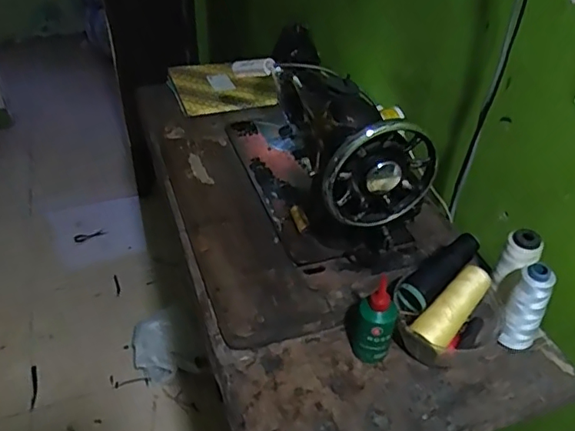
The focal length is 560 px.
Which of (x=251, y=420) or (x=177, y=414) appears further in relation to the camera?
(x=177, y=414)

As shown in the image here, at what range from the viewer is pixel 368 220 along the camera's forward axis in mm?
665

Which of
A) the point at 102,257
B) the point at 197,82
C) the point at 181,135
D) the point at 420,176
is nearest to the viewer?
the point at 420,176

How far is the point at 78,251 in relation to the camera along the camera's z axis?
5.932ft

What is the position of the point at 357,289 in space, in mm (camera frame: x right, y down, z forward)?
(87, 92, 697)

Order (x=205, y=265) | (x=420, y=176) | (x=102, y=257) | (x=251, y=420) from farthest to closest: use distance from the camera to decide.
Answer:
(x=102, y=257) > (x=205, y=265) > (x=420, y=176) > (x=251, y=420)

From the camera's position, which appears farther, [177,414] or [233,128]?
[177,414]

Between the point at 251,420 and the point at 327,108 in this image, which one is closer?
the point at 251,420

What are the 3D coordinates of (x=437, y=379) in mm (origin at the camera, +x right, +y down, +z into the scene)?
(166, 182, 624)

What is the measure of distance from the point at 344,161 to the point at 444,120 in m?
0.338

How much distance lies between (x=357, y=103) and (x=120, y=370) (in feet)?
3.387

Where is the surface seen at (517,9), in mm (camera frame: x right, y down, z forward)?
(261, -233, 638)

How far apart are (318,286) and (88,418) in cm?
91.2

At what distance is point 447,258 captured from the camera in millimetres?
649

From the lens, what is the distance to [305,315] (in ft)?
2.206

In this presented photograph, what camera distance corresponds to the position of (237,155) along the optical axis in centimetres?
90.5

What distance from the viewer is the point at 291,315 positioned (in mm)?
670

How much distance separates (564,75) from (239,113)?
1.786 feet

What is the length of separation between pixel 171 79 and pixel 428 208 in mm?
549

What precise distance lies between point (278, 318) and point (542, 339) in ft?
1.031

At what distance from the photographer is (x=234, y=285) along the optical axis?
2.259 feet

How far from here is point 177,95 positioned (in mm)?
1046

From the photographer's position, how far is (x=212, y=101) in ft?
3.391
